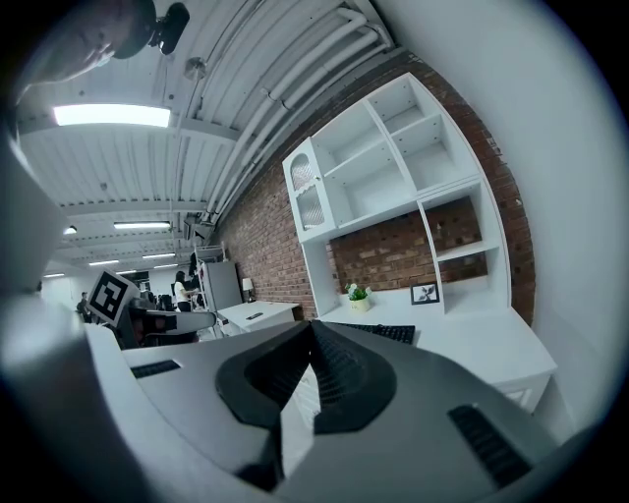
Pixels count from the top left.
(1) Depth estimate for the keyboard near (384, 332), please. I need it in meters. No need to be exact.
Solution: 0.49
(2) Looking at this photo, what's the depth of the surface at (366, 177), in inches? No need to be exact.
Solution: 35
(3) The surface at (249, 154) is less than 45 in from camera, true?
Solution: nope
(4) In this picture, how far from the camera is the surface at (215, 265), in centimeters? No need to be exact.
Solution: 238
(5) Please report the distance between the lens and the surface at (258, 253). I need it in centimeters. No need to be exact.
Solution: 204
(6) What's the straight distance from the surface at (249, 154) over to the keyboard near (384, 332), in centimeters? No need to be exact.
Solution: 210
